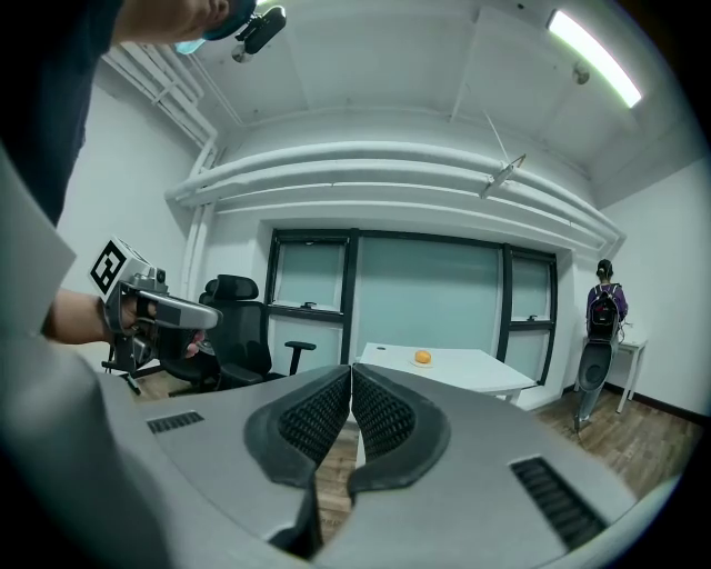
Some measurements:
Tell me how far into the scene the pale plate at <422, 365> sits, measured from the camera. around 0.88 m
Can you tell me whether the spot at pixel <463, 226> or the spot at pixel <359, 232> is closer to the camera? the spot at pixel <463, 226>
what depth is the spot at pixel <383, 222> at around 1.49 m
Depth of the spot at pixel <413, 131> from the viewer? around 1.37 m
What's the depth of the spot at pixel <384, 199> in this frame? around 1.42 m
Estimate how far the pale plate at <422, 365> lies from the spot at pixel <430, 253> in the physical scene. around 1.19 m
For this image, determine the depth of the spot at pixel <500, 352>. around 1.42 m
